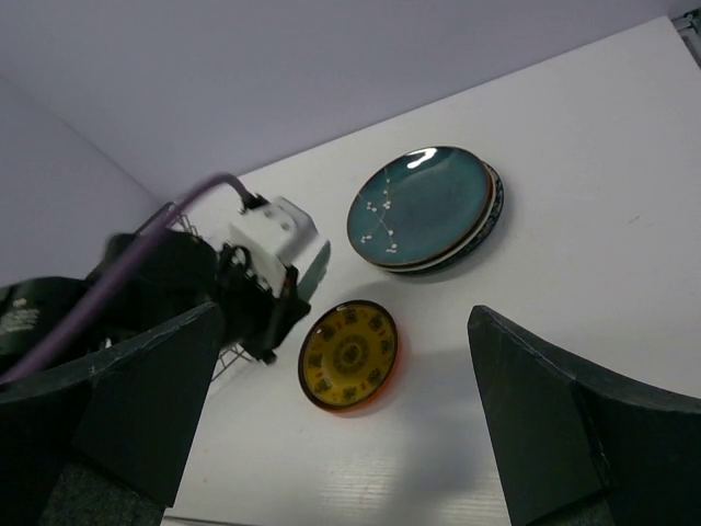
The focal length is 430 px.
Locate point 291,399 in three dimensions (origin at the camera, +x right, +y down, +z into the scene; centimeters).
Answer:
(-9.3, 19.0, 58.3)

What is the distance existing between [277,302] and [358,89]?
585 millimetres

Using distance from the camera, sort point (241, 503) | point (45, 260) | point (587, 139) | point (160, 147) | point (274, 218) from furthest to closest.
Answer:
point (160, 147) > point (45, 260) > point (587, 139) > point (241, 503) > point (274, 218)

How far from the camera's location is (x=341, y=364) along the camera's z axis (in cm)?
56.8

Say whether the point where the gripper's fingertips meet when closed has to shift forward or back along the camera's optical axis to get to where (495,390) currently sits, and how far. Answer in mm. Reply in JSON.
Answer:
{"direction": "back", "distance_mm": 29}

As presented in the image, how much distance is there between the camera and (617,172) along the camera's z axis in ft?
1.749

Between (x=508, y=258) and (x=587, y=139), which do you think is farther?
(x=587, y=139)

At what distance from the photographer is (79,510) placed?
0.079 meters

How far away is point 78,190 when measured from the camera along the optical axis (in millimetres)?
973

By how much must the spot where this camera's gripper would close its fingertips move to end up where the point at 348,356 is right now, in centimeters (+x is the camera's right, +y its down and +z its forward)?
(-0.9, 10.9, 41.9)

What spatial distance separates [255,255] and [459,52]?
23.34 inches

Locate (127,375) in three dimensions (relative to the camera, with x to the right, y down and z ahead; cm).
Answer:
(-5.0, 2.5, 9.1)

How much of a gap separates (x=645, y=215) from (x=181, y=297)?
1.620 feet

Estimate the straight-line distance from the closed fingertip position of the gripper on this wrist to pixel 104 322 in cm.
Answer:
19.7

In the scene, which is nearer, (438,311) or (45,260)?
(438,311)

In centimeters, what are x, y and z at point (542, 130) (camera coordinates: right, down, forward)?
(27.0, -19.1, 63.2)

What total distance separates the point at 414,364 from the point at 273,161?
0.646 meters

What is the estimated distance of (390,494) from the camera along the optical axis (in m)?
0.451

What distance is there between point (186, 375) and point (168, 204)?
1151 millimetres

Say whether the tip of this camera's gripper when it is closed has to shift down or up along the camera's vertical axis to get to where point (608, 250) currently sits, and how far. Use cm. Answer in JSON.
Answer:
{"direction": "up", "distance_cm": 3.0}

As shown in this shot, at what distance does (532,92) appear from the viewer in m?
0.689

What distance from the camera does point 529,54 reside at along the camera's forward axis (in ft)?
2.350

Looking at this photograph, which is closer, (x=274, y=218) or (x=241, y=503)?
(x=274, y=218)

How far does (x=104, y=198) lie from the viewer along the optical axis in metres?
1.027

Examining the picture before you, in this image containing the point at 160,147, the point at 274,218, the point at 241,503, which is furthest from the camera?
the point at 160,147

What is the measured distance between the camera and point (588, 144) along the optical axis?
57.8cm

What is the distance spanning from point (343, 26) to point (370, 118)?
0.188 metres
